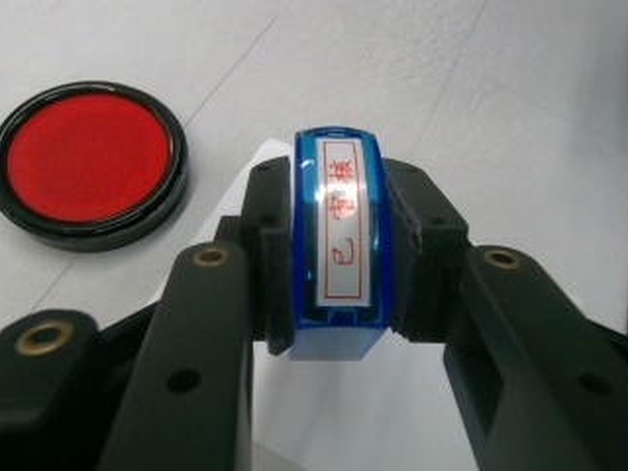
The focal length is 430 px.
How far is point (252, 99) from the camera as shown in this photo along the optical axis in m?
0.190

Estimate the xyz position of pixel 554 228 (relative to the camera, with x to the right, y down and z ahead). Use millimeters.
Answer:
(106, -3, 189)

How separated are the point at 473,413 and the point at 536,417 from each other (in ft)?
0.071

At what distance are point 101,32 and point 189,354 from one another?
0.192m

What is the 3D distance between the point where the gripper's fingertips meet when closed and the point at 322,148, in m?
0.024

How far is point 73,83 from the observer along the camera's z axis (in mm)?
163

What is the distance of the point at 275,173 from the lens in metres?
0.101

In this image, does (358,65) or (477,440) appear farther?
(358,65)

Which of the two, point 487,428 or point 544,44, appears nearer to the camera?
point 487,428

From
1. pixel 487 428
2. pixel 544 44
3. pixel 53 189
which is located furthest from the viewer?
pixel 544 44

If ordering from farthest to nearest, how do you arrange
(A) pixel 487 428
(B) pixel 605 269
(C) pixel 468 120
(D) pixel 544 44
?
(D) pixel 544 44, (C) pixel 468 120, (B) pixel 605 269, (A) pixel 487 428

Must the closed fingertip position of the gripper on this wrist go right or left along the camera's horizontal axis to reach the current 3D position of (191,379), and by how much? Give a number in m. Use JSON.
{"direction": "left", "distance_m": 0.018}

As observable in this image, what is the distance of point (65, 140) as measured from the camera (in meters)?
0.154

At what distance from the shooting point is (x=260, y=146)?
0.592 feet

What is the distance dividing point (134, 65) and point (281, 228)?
0.494 ft

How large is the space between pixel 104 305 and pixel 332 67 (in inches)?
5.76

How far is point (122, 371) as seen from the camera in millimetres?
67

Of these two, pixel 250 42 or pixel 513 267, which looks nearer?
pixel 513 267

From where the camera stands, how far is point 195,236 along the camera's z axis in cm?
15.9

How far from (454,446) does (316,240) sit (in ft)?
0.342

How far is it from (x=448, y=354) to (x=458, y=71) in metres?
0.177

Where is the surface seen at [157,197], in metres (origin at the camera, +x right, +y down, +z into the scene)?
(-0.056, -0.014, 0.150)

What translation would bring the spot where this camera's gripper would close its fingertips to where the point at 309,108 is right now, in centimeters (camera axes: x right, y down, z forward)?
(-0.5, -5.3, 8.6)

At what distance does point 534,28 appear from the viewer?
0.802ft

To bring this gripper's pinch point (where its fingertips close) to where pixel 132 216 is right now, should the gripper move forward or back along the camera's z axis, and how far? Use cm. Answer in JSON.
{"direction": "forward", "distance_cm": 3.8}

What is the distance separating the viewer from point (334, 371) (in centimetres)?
14.8

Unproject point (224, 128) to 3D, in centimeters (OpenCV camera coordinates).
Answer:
(-3.8, -4.6, 18.1)
